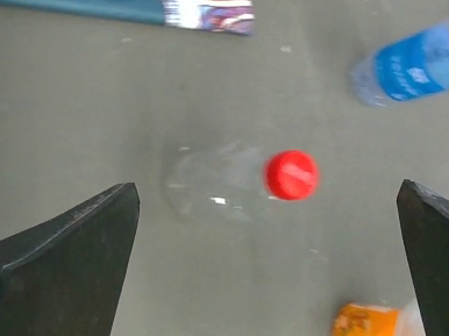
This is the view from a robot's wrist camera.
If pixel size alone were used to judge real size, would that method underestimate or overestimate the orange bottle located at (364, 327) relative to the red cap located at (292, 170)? underestimate
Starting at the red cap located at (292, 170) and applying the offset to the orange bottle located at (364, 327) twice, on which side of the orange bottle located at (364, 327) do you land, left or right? right
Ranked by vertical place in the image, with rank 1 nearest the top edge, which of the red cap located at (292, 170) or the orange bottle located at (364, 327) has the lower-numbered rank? the red cap
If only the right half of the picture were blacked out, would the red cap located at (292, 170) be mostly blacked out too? yes
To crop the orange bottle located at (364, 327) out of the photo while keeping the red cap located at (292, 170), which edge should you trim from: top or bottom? bottom
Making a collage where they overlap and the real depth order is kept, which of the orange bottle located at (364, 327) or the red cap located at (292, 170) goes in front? the red cap
